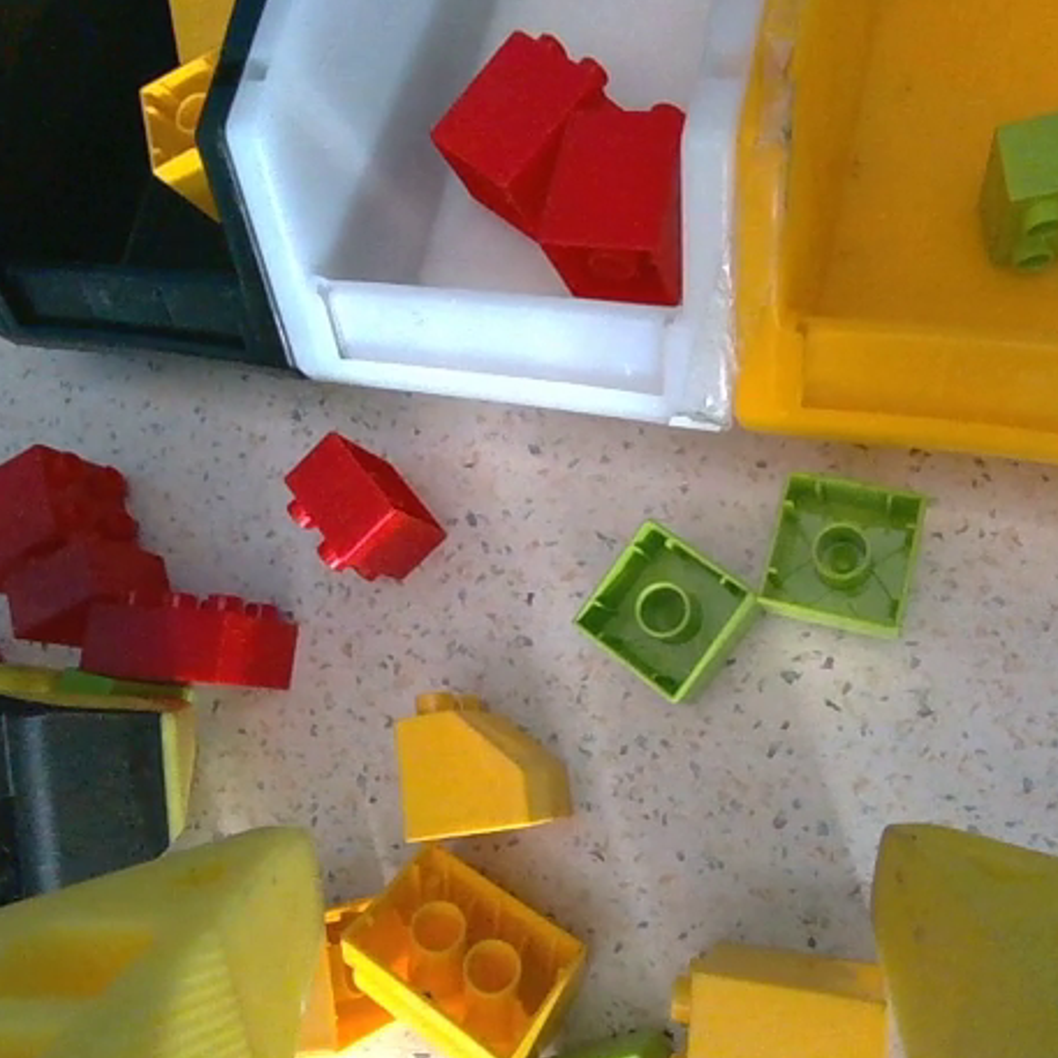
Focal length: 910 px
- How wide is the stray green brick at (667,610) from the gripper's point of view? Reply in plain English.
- Around 0.034 m, I'd say.
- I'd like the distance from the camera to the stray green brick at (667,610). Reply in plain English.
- Estimated at 0.217 m.
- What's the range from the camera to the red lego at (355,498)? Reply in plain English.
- 0.234 m from the camera.
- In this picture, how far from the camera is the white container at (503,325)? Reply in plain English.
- I'd say 0.219 m.
